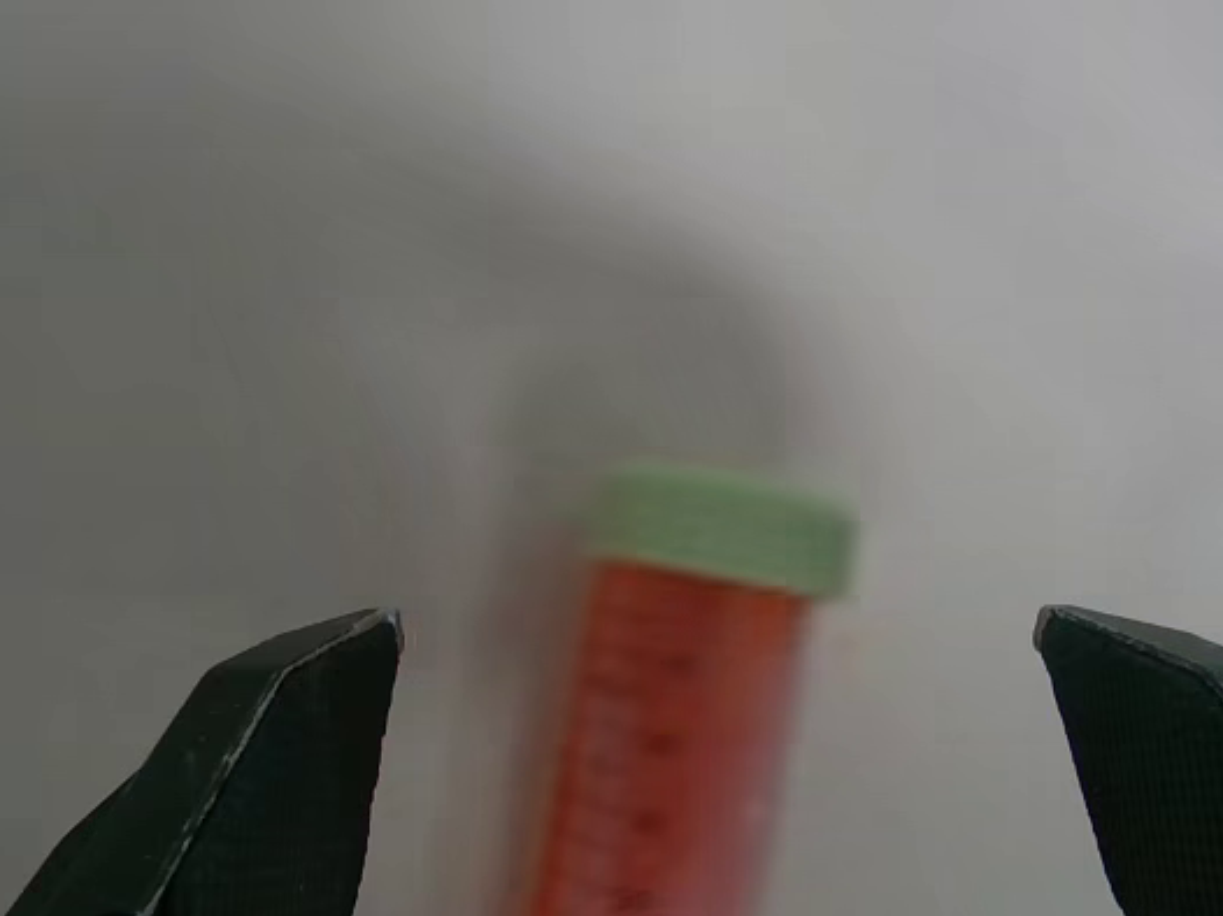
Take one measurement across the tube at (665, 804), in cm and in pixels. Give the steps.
Actual size ≈ 3.0 cm
Endpoints: (551, 785), (766, 822)
Size in pixels = √((766 - 551)² + (822 - 785)²) = 218 px
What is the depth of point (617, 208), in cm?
12.9
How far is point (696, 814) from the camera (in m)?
0.116
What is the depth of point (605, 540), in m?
0.123
